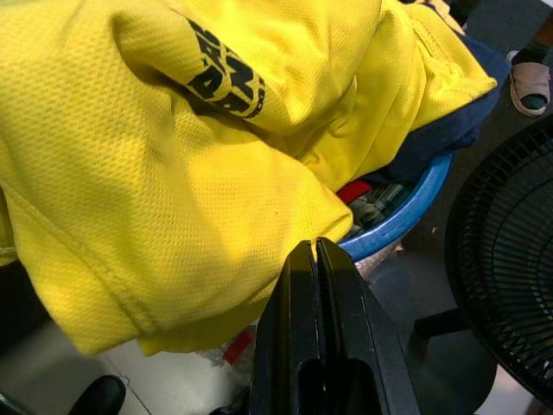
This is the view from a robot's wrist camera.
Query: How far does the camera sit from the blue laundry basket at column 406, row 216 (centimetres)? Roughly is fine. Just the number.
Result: 21
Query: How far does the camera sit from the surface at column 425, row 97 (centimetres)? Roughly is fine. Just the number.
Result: 22
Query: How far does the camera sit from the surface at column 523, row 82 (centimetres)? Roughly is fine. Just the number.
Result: 93
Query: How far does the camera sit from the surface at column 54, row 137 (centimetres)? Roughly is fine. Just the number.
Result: 8
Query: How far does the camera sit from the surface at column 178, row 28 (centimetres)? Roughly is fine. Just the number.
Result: 10
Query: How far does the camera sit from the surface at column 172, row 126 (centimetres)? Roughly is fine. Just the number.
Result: 11
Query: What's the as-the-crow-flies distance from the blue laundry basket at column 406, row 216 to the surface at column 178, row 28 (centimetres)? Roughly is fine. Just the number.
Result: 17
